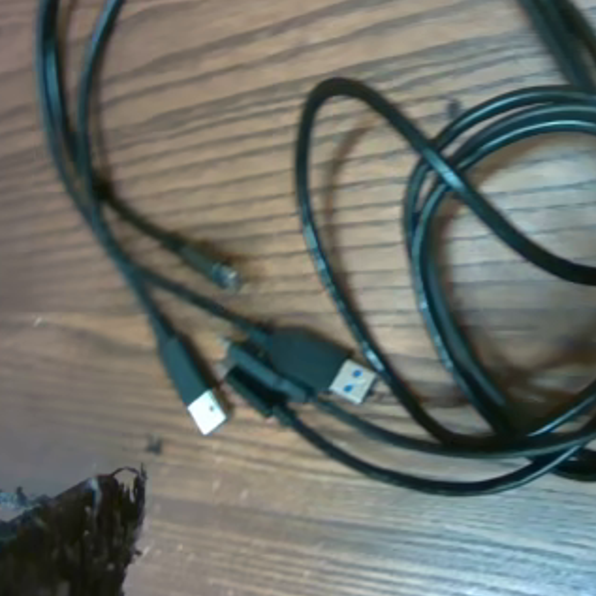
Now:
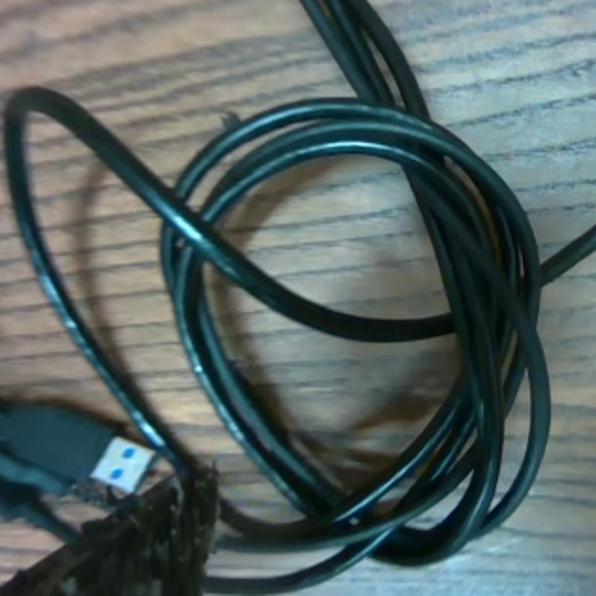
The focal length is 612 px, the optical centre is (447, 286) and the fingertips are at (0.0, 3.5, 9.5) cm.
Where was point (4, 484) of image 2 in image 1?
[264, 389]
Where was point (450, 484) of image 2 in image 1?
out of view
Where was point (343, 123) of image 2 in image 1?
[561, 106]
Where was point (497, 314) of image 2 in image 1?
out of view
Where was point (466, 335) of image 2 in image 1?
out of view
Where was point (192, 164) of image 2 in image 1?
[438, 137]
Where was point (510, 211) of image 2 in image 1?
out of view
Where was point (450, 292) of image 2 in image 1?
out of view
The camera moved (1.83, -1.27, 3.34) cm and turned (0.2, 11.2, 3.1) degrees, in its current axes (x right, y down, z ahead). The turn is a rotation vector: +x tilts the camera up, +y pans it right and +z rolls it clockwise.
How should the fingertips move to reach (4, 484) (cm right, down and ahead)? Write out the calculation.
Match in image 1: (264, 389)
Lens distortion: small
Without the rotation = (264, 389) rotated by (-0.2, -11.2, -3.1) degrees = (130, 414)
Disparity in x = 130 - 4 = 126 px
Pixels from centre = 130 - 447 = -317 px
Depth = (focal length × move right - pixels from centre × move ahead) / disparity = (612 × 1.83 - (-317) × 3.34) / 126 = (1119.96 - (-1058.78)) / 126 = 2178.74 / 126 = 17.3 cm
Right of the camera ≈ -12.7 cm
Down from the camera ≈ 5.7 cm
Offset = (right, down, depth) - fingertips = (-12.7, 5.7, 17.3) - (0.0, 3.5, 9.5) = (-12.7, 2.2, 7.8) cm
Between the fingers? no
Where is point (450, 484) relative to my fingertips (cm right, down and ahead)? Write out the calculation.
Match in image 1: out of view, so can't triangulate
Depth by eye ≈ 14.8 cm
Right of the camera = (x - centre x) × depth / focal length = (450 - 447) × 14.8 / 612 = 0.1 cm
Down from the camera = (y - centre y) × depth / focal length = (484 - 286) × 14.8 / 612 = 4.8 cm
Offset = (right, down, depth) - fingertips = (0.1, 4.8, 14.8) - (0.0, 3.5, 9.5) = (0.1, 1.3, 5.3) cm
Between the fingers? no
